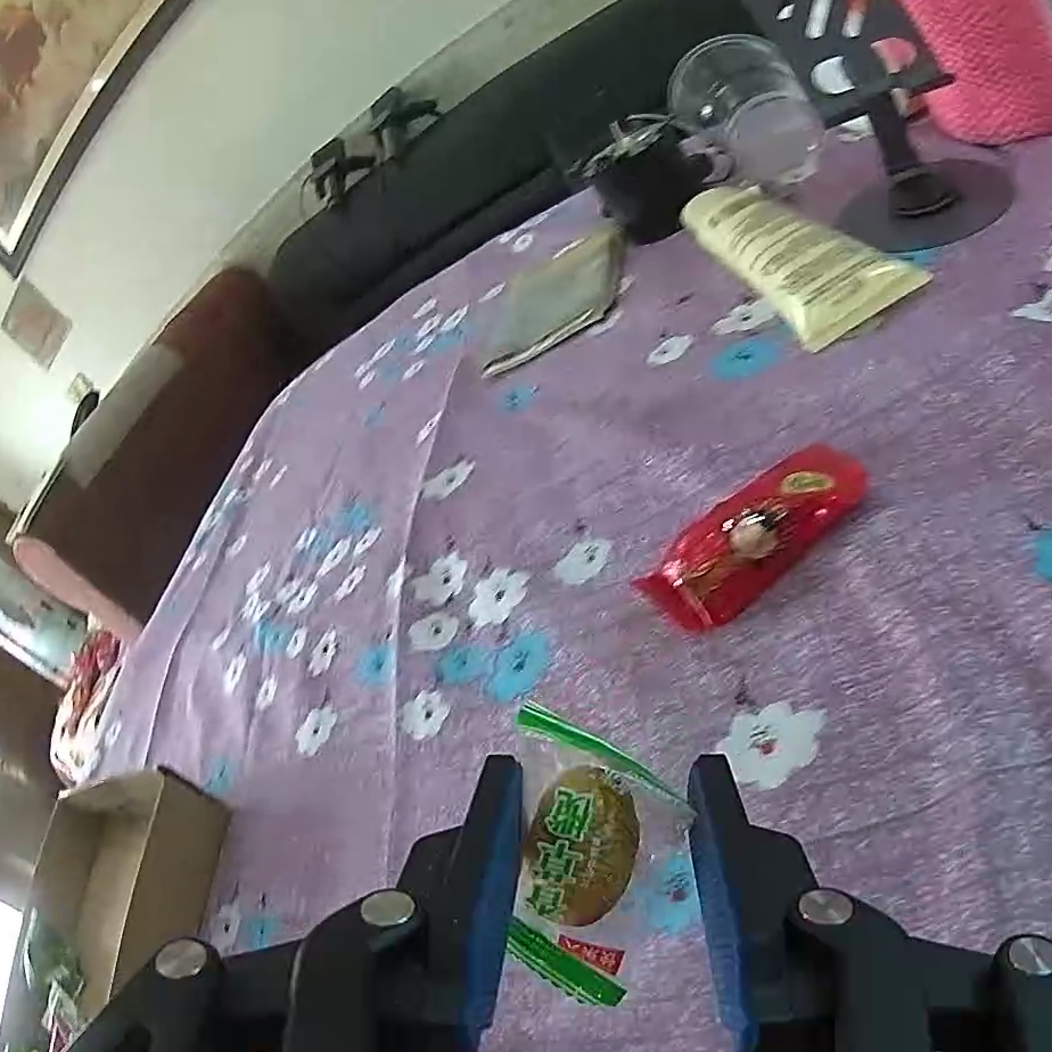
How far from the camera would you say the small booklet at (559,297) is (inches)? 14.6 in
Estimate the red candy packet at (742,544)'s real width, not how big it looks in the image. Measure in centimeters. 2.6 cm
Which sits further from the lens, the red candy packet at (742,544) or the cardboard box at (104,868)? the cardboard box
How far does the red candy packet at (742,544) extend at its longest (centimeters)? 6.6 cm
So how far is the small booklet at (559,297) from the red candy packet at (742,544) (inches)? 10.0 in
